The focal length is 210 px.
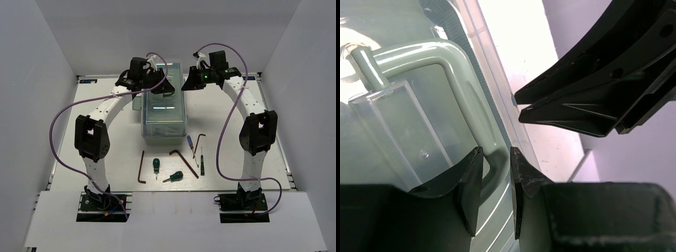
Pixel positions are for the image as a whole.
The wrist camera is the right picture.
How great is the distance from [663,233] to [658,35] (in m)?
0.138

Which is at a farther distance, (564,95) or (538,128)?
(538,128)

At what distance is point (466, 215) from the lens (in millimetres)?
85

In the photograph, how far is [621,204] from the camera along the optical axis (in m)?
0.031

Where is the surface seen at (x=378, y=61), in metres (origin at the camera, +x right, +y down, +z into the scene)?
(-0.067, -0.035, 0.108)

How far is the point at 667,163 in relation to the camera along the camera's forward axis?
664 millimetres

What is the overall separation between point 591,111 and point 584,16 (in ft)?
1.805

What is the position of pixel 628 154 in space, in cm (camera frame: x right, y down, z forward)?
(44.8, 9.7, 73.1)

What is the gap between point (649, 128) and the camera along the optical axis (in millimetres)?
646

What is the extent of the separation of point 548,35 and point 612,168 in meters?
0.559

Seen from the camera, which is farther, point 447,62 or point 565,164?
point 565,164

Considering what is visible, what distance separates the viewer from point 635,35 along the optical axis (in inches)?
6.19

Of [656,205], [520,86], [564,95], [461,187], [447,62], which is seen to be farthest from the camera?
[520,86]

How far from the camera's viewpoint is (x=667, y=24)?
121 millimetres

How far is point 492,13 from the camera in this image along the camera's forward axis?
443 mm

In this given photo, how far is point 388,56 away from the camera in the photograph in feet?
0.367

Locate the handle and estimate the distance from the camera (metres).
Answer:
(464, 91), 0.137 metres

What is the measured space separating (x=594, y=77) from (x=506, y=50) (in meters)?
0.357
